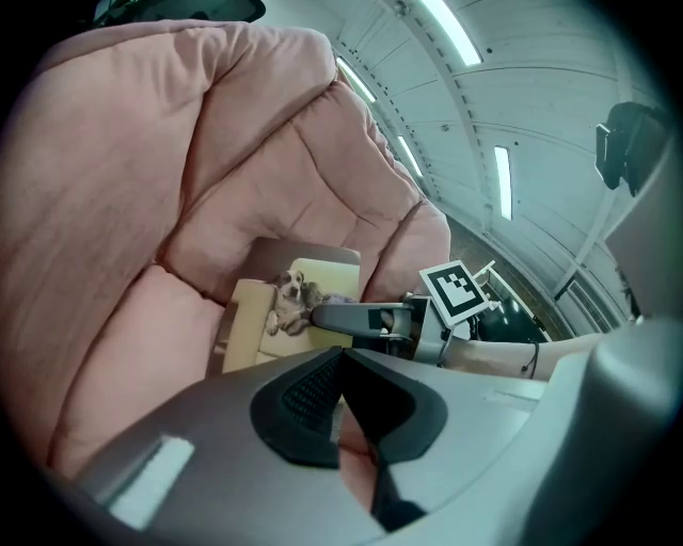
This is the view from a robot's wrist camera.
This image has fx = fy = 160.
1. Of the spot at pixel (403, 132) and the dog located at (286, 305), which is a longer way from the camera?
the spot at pixel (403, 132)
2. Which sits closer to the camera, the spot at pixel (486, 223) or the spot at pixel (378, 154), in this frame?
the spot at pixel (378, 154)
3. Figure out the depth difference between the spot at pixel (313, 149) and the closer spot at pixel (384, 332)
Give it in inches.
4 inches
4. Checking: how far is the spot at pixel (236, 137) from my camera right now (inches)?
6 inches
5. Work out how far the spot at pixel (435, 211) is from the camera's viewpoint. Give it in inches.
18 inches
